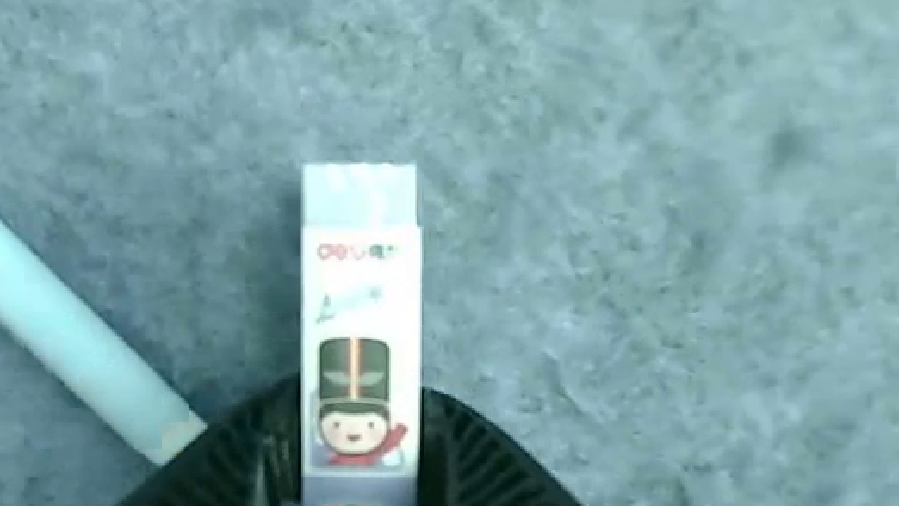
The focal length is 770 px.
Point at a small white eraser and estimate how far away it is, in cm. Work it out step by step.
Pixel: (355, 295)
Endpoints: (300, 377), (421, 378)
Span in the image = sqrt((421 - 300)^2 + (378 - 377)^2) = 121 px
Physical span ≈ 1.8 cm
Depth = focal length * physical span / span in the image = 770 * 1.8 / 121 = 11.5 cm
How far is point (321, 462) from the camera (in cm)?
11.6
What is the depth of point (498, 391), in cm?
15.9
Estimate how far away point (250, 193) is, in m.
0.15
